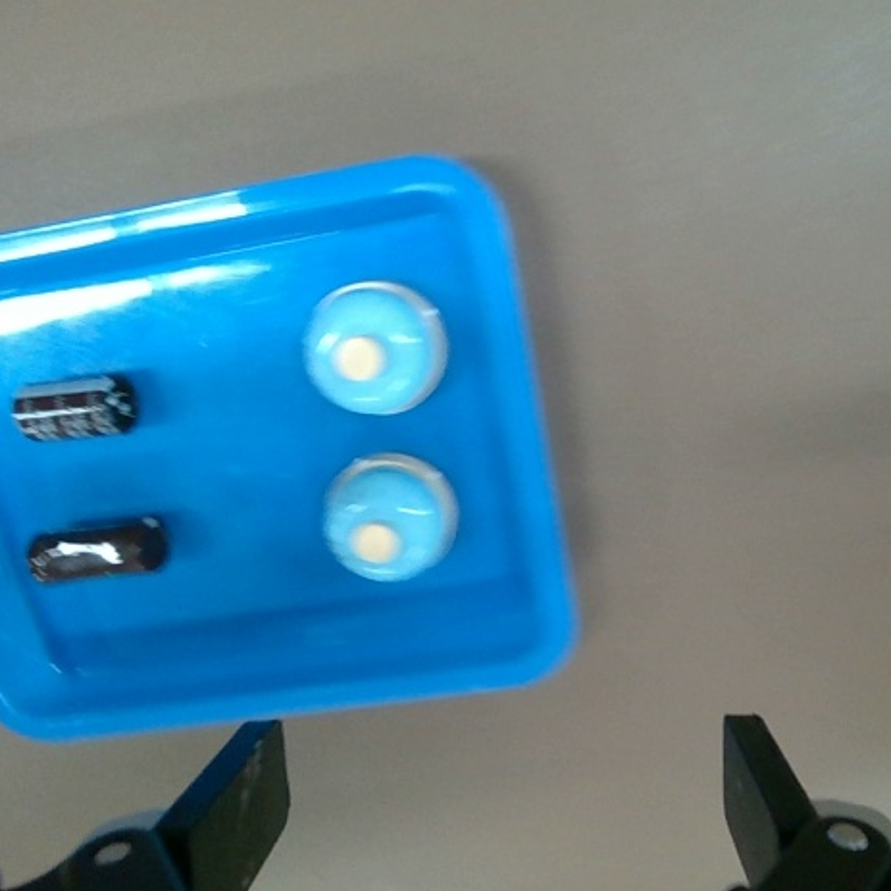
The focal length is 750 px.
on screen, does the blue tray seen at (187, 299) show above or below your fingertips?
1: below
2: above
2
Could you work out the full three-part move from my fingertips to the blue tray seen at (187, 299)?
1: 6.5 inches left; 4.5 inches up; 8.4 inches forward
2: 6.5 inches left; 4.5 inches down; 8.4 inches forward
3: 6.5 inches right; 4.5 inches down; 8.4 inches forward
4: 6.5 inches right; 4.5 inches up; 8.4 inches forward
1
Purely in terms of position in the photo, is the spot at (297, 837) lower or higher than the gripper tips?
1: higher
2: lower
2
